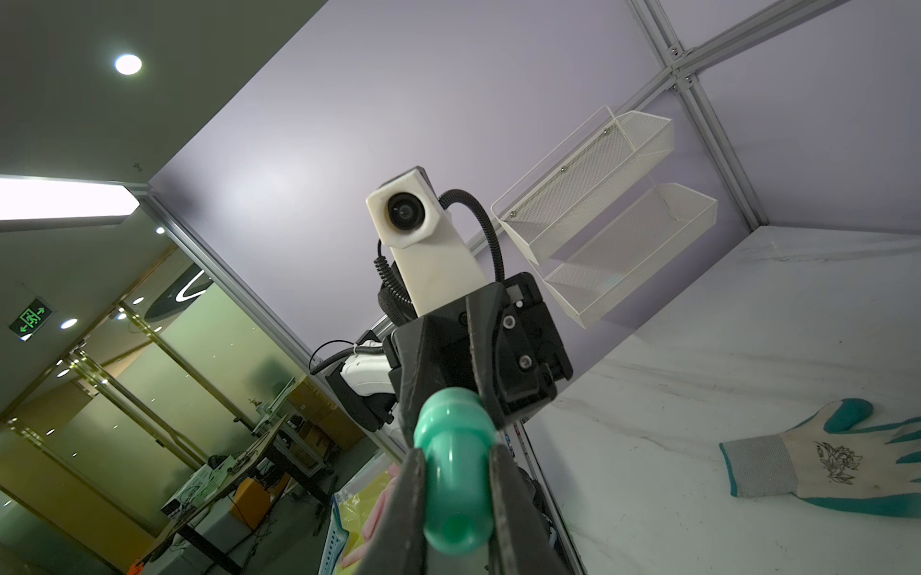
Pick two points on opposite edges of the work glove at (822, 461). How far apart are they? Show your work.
Physical span ≈ 11.9 cm
Endpoints: (817, 504), (830, 403)
Span in the image = √((830 - 817)² + (504 - 403)²) = 102 px
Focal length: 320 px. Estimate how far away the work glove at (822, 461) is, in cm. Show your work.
Distance = focal length × physical span / span in the image = 320 × 11.9 / 102 = 37.3 cm
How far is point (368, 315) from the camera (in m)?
0.762
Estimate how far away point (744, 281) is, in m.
0.657
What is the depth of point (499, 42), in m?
0.659
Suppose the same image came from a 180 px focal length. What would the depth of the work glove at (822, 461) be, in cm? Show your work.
Distance = focal length × physical span / span in the image = 180 × 11.9 / 102 = 21.0 cm
